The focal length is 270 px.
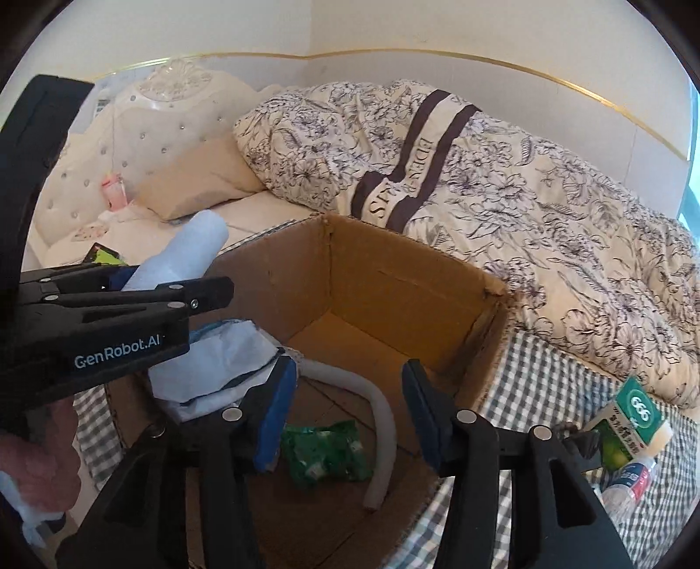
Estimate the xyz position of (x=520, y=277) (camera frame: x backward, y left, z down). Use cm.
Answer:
(-35.6, -26.2, -2.6)

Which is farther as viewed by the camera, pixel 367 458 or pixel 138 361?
pixel 367 458

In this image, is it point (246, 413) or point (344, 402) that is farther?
point (344, 402)

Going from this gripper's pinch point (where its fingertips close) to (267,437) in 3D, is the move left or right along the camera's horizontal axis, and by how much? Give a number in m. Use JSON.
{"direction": "left", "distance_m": 0.028}

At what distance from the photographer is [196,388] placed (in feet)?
0.563

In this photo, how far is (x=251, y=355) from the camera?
20.9cm

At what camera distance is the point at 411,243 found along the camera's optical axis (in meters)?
0.243

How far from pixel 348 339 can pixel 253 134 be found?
66.8 cm

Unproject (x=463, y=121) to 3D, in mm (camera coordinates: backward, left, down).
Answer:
(-565, -304, -459)

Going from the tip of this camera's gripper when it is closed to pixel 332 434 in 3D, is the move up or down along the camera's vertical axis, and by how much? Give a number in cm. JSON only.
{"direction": "down", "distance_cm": 9.2}

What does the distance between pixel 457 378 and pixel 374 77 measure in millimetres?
1367

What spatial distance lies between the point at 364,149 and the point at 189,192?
1.589 feet

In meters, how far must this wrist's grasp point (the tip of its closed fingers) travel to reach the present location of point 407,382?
0.031

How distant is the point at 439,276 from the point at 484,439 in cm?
18.7

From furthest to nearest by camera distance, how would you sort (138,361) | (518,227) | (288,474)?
(518,227), (288,474), (138,361)

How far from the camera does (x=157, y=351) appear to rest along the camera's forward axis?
0.070 metres

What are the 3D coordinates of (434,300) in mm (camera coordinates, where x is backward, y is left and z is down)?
(-253, -82, 6)

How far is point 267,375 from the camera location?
0.204 metres

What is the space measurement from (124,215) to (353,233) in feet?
2.721

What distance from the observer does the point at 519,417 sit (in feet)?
0.831

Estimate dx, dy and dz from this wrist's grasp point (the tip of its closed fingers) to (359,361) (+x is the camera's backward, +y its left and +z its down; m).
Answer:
(-0.183, -0.010, 0.043)

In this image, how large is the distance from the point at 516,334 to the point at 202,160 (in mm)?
916

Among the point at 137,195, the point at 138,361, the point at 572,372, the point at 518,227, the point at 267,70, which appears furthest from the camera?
the point at 267,70

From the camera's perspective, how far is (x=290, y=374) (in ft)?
0.365

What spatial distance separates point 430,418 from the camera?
0.081 metres

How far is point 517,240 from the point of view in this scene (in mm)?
418

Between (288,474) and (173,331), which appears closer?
(173,331)
